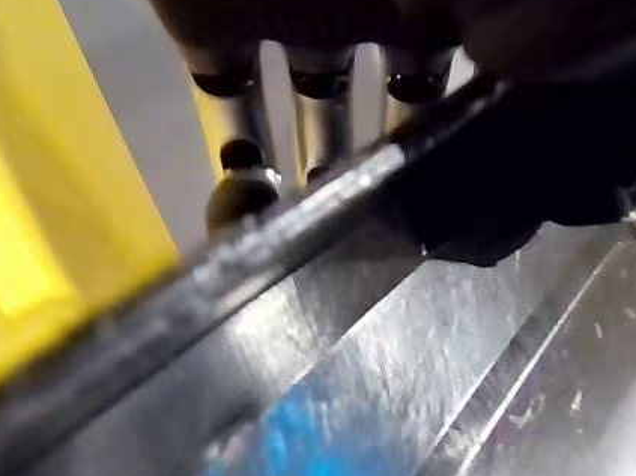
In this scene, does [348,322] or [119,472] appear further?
[348,322]

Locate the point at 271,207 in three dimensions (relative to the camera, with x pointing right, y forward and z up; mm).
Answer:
(-7, 74, 4)

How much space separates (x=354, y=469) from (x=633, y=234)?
115mm

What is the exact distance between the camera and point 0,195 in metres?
0.206

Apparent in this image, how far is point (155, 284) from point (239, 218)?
0.036m

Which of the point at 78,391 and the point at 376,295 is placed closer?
the point at 78,391

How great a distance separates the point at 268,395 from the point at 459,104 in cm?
5.5

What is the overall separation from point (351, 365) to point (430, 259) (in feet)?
0.083

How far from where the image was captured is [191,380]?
6.1cm

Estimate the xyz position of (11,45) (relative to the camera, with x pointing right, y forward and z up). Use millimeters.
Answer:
(-156, 265, 96)

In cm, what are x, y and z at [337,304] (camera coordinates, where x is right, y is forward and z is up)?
(0.3, 7.5, -1.1)

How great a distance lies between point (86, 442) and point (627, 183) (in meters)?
0.085

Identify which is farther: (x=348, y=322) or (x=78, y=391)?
(x=348, y=322)

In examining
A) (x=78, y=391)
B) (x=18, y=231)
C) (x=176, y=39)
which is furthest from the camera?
(x=18, y=231)

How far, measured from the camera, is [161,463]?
58mm

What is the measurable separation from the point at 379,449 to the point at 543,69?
0.197 feet

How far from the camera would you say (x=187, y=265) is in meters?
0.065

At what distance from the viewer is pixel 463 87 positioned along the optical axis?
3.26 inches

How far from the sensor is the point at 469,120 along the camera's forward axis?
0.077m

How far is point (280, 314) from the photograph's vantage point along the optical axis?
70 millimetres

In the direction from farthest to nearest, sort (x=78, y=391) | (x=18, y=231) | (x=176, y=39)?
(x=18, y=231)
(x=176, y=39)
(x=78, y=391)

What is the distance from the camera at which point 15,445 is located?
50 mm

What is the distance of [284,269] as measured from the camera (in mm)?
70
